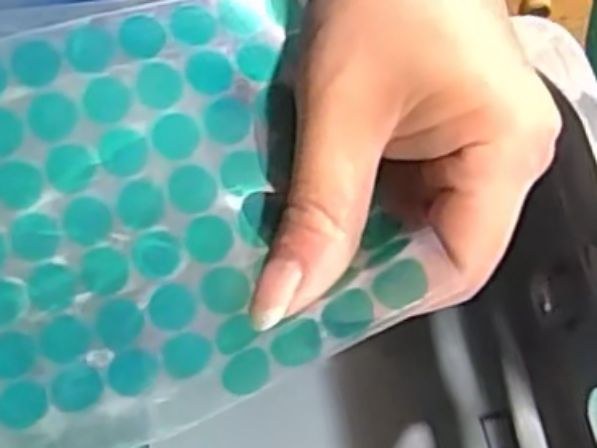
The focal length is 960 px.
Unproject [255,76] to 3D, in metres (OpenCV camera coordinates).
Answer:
(-0.011, -0.036, 0.236)

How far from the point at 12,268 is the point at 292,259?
0.223ft

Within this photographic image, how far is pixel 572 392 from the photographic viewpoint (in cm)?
34.7

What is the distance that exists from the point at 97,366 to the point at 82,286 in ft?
0.067

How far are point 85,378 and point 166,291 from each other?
0.090ft

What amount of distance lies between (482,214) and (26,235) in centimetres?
10.6

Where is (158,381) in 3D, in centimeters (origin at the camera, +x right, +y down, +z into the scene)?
(-3.2, 3.6, 21.9)

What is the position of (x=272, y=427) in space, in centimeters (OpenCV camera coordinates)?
(-1.0, 7.5, 35.3)

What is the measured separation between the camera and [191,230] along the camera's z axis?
0.229 meters

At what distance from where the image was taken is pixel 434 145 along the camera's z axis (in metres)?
0.213

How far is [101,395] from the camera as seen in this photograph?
21.7cm

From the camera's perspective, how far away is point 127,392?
217 millimetres

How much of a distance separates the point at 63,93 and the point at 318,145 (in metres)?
0.062

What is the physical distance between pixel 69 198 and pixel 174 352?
4.4 cm

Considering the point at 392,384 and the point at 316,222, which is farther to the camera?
the point at 392,384

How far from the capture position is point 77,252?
0.750 feet

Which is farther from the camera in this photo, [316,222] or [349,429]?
[349,429]

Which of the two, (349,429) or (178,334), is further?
(349,429)

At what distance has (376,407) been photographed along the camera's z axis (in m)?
0.360

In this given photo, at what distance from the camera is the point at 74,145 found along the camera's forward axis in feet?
0.736

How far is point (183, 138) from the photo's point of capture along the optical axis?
22.9 centimetres
